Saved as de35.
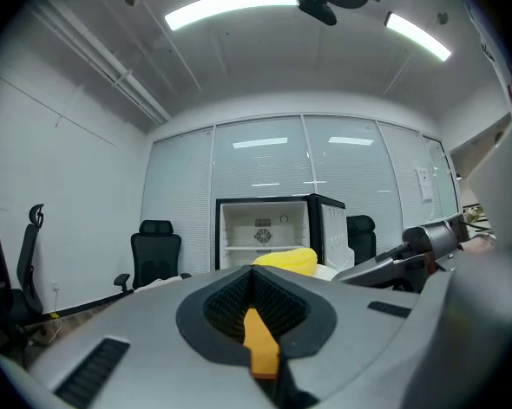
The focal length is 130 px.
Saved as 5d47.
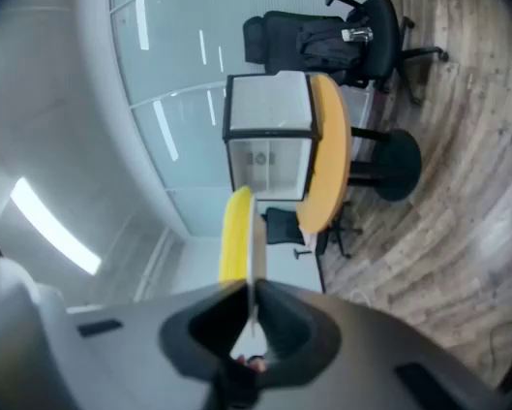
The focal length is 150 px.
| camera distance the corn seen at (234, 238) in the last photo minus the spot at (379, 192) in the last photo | -0.8 m. |
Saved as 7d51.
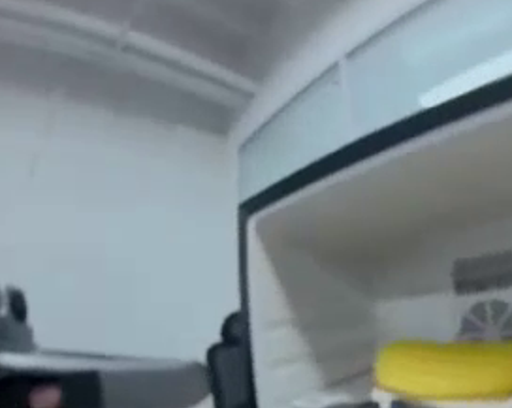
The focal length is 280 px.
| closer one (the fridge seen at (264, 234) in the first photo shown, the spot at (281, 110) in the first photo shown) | The fridge seen at (264, 234) in the first photo shown. |
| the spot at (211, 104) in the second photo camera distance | 1.1 m. |
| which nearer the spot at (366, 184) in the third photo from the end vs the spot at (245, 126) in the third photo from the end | The spot at (366, 184) in the third photo from the end. |
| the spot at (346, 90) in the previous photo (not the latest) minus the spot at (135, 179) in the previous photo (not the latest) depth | -0.7 m. |
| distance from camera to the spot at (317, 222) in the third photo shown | 0.3 m. |
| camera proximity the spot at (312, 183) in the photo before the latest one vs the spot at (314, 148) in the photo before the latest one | The spot at (314, 148) in the photo before the latest one. |
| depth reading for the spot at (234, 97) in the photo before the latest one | 0.6 m. |
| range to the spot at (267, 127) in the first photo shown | 1.3 m. |
